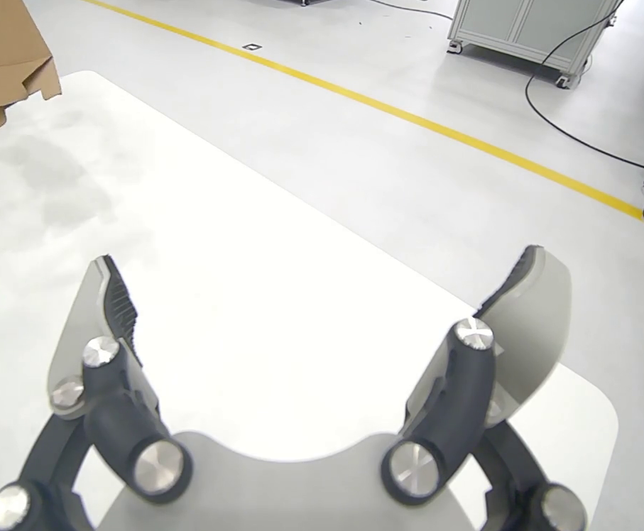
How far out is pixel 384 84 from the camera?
6.827ft

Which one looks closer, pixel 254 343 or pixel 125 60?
pixel 254 343

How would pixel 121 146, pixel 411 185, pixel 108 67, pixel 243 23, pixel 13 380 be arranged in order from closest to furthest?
1. pixel 13 380
2. pixel 121 146
3. pixel 411 185
4. pixel 108 67
5. pixel 243 23

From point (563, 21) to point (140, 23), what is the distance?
9.774 feet

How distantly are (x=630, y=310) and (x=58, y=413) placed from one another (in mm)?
1551

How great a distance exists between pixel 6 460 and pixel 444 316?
1.329 feet

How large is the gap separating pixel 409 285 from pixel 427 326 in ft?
0.164

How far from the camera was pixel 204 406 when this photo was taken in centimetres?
29.4

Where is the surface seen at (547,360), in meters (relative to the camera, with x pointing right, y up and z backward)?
(0.050, -0.021, -0.077)

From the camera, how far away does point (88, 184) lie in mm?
443

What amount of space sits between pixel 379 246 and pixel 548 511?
1.193m

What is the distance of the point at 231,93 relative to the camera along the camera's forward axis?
5.965ft

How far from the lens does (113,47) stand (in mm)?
2067

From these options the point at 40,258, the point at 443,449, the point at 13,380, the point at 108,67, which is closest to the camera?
the point at 443,449

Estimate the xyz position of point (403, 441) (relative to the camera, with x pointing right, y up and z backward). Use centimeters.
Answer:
(1.5, -3.2, -6.5)

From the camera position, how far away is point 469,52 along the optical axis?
2574 millimetres

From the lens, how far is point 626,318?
112.6 cm

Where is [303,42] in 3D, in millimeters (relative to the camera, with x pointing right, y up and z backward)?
(-131, 1681, -2357)

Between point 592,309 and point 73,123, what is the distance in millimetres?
1514

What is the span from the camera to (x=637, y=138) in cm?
196.8

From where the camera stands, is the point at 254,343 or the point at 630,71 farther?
the point at 630,71

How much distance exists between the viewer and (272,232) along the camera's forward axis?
41.7cm

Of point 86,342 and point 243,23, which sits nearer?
point 86,342
